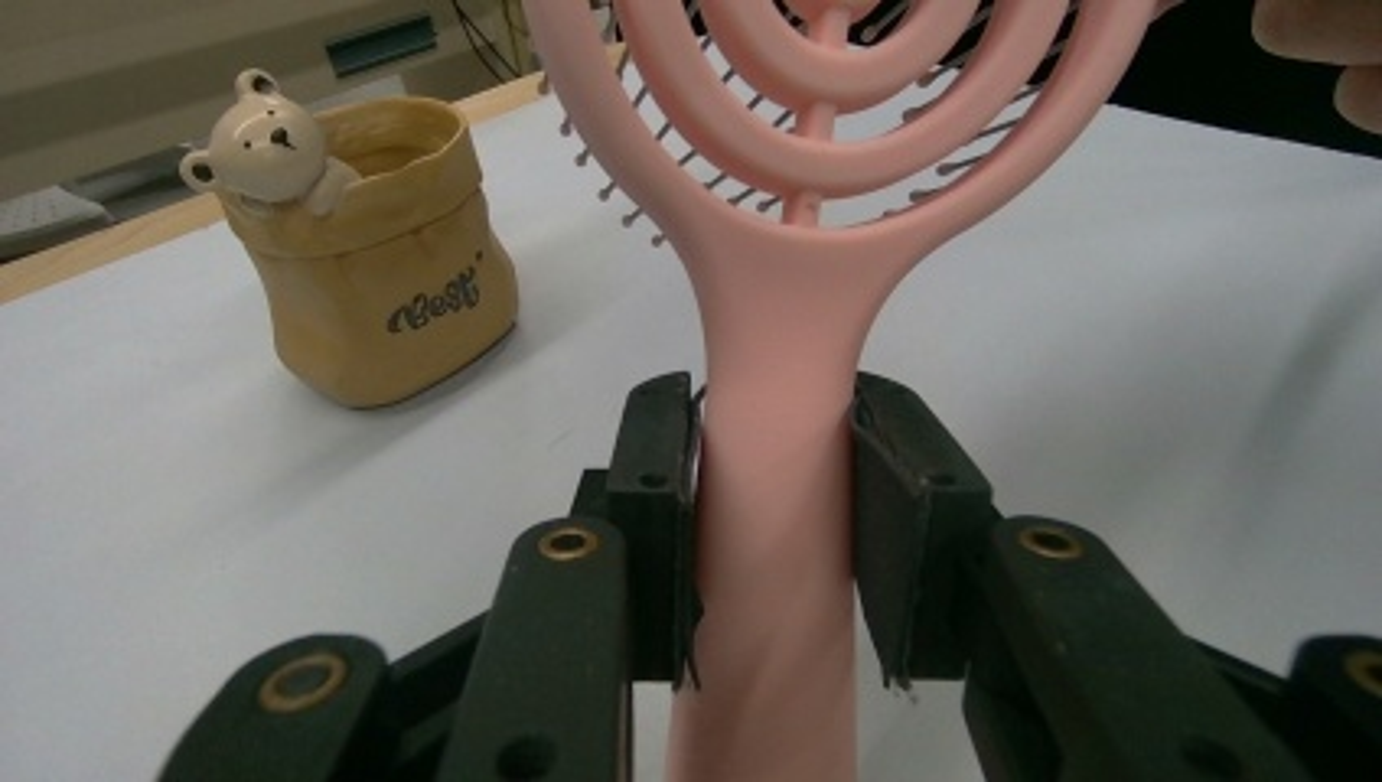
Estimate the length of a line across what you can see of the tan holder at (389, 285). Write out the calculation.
Actual size ≈ 10.1 cm
Opposite edges: (326, 116), (429, 387)
Size in the image = √((429 − 326)² + (387 − 116)²) = 290 px
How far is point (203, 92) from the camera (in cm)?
119.2
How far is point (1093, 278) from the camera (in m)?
0.273
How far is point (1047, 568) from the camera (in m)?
0.065
